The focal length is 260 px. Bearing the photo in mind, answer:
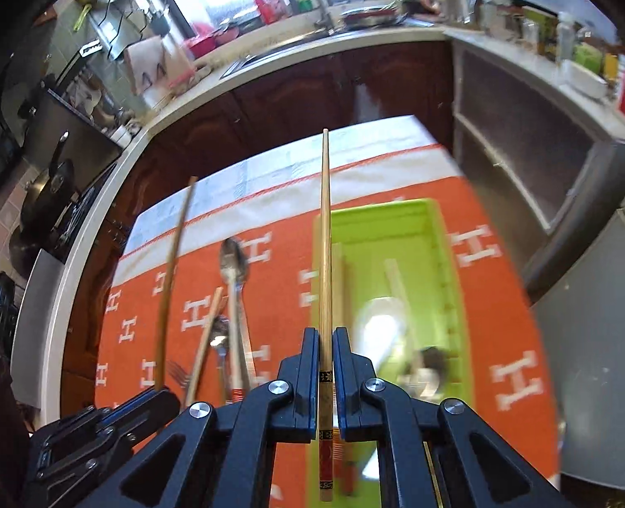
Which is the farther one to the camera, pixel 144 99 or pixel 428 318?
pixel 144 99

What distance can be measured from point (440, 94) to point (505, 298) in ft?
2.841

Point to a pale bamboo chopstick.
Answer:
[324, 239]

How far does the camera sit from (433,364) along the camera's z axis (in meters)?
0.179

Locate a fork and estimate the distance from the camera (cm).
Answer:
[178, 374], 26.3 cm

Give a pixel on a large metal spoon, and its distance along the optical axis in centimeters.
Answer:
[234,260], 30.4 centimeters

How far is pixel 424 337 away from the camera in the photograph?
20.5cm

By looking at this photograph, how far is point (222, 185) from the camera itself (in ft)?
1.478

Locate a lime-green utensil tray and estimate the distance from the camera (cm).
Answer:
(445, 255), 20.6 cm

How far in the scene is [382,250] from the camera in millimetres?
267

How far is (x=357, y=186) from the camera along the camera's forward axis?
1.093 ft

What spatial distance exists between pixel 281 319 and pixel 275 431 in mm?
202

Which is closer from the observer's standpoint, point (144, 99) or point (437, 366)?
point (437, 366)

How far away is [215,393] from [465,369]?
248 mm

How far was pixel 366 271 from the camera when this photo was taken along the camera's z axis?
0.259 m

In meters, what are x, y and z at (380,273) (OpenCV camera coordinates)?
(0.069, 0.019, 0.253)

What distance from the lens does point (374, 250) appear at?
269mm

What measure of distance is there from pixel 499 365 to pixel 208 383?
301 millimetres

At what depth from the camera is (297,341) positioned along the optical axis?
0.796 feet

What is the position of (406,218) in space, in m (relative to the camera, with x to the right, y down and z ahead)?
(0.096, -0.037, 0.249)

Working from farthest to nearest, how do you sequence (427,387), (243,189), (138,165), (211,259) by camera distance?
1. (138,165)
2. (243,189)
3. (211,259)
4. (427,387)
